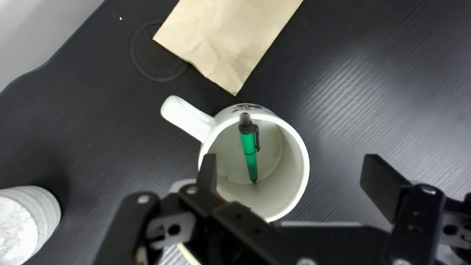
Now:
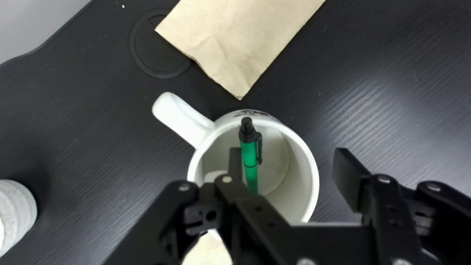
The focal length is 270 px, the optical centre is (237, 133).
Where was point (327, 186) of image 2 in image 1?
[317, 166]
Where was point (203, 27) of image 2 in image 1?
[196, 32]
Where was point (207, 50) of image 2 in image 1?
[201, 53]
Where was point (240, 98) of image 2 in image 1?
[234, 94]
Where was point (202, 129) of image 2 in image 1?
[206, 125]
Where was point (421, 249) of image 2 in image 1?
on the gripper
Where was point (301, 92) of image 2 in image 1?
[289, 84]
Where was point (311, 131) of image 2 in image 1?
[299, 118]
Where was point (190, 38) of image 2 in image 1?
[185, 44]
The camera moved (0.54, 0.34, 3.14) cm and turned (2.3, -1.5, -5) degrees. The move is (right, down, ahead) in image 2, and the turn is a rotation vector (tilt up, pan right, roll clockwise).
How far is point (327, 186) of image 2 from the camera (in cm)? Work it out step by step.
Same point in image 1: (317, 166)
Lens distortion: small
Corrected for the turn = (317, 166) rotated by (-2.3, 1.5, 5) degrees = (322, 185)
Shift in x = 322 - 327 = -5 px, too small to triangulate
Estimated depth ~ 28.7 cm
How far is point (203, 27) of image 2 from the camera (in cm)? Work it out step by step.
Same point in image 1: (196, 32)
Lens distortion: small
Corrected for the turn = (196, 32) rotated by (-2.3, 1.5, 5) degrees = (212, 42)
Shift in y = 42 - 27 = 15 px
Pixels from centre = 42 - 133 = -91 px
Depth = (focal length * move down - pixels from centre * move ahead) / shift = (270 * 0.34 - (-91) * 3.14) / 15 = (91.8 - (-285.74)) / 15 = 377.54 / 15 = 25.2 cm
